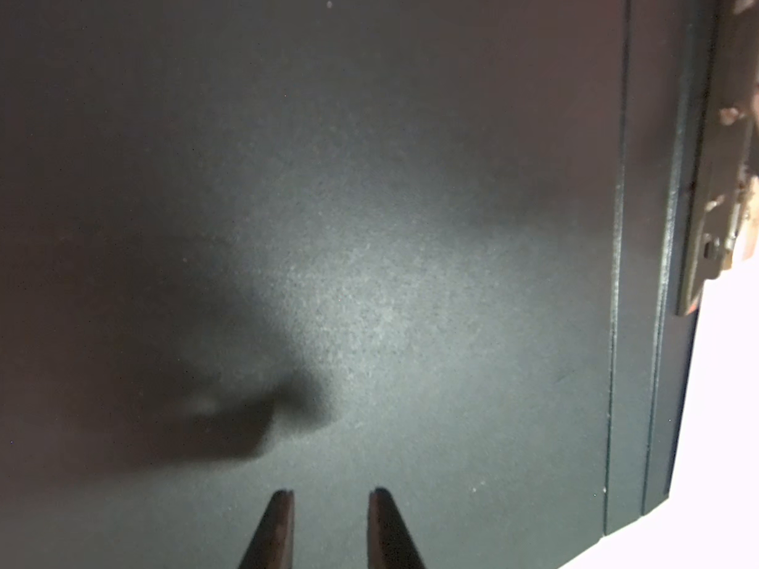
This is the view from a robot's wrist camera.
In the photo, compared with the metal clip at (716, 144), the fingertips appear lower.
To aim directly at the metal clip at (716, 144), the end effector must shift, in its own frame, up.
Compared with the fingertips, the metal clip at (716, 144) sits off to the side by 11.7 cm right.
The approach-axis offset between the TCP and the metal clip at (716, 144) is 6.3 cm.
